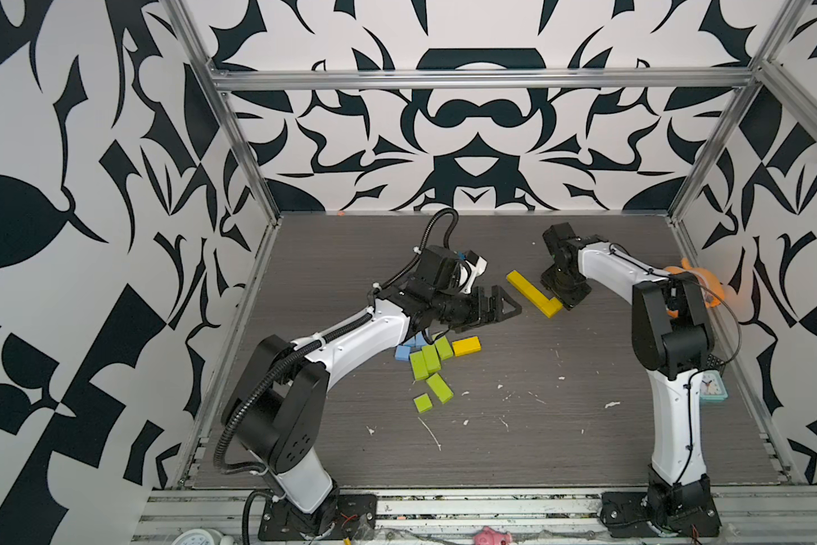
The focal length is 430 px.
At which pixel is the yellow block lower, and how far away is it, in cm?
(461, 347), 95.7 cm
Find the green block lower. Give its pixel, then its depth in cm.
(436, 383), 90.2 cm
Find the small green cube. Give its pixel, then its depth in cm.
(422, 401), 88.0 cm
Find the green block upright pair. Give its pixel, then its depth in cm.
(424, 363), 93.1 cm
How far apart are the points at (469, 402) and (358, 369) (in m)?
0.392
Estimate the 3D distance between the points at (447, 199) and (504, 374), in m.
0.544
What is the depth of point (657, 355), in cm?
58.7
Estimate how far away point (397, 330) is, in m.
0.606
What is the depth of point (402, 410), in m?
0.881
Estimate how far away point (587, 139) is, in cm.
109.4
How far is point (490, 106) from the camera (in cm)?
101.8
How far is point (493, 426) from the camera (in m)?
0.862
